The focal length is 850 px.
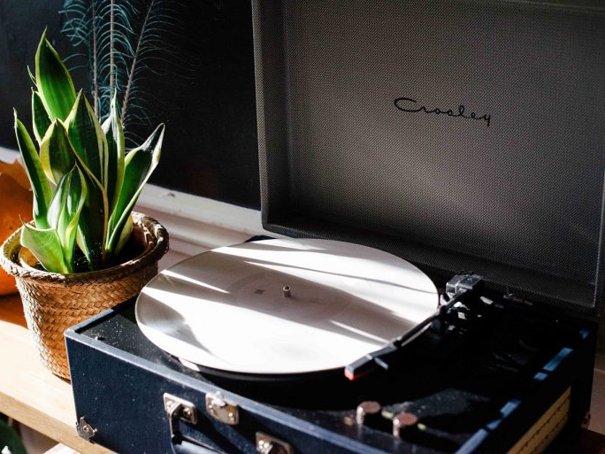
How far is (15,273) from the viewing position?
0.97 m

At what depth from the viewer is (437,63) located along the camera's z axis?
928 mm

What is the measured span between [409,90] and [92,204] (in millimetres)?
383

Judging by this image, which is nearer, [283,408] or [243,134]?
[283,408]

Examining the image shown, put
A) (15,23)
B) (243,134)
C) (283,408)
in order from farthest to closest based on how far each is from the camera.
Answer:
(15,23)
(243,134)
(283,408)

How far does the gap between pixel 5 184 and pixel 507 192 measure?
70 cm

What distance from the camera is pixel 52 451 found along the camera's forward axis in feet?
4.34

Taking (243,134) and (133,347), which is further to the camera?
(243,134)

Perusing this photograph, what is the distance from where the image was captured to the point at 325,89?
1.04 m

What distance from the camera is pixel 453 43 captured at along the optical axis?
906 millimetres

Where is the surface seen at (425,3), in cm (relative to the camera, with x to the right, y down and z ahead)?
(13, -24, 91)

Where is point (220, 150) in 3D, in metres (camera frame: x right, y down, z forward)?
(-0.12, -0.11, 1.26)

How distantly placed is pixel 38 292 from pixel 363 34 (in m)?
0.47

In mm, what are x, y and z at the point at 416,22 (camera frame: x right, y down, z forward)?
(124, -223, 927)

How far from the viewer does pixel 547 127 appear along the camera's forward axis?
2.88 feet

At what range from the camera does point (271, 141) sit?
106 centimetres

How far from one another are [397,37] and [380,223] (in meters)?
0.23

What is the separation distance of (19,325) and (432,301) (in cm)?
62

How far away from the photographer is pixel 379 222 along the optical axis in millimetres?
1060

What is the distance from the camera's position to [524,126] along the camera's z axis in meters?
0.89

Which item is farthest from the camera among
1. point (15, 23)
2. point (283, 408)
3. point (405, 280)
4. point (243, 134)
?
point (15, 23)

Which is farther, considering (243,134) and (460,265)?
(243,134)

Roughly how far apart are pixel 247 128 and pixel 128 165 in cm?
24
